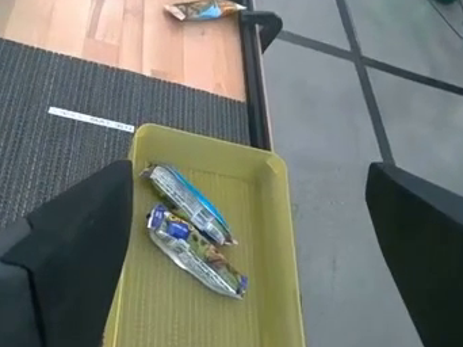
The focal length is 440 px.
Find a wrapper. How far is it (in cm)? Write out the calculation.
Pixel: (175, 235)
Edges: (150, 214), (241, 295)
Size in pixels = √((241 - 150)² + (295 - 214)²) = 122 px
True size ≈ 12.8 cm
Depth = focal length × true size / size in pixels = 440 × 12.8 / 122 = 46.2 cm
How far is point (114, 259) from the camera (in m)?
0.091
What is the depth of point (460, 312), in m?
0.072
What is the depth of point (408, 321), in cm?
159.0
